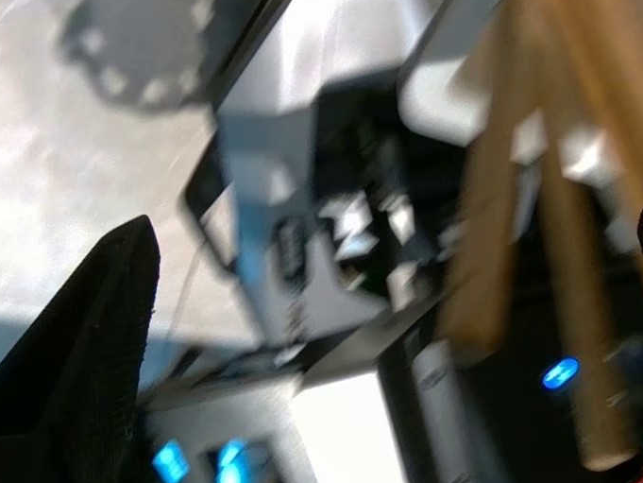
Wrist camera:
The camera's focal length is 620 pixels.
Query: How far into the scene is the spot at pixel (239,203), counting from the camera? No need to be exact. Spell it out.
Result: sixty-four centimetres
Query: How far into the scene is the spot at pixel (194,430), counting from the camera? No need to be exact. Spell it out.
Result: forty-two centimetres
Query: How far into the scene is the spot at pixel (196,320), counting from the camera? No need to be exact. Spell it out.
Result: one hundred fifteen centimetres
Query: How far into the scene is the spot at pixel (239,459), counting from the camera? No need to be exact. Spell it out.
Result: forty-two centimetres
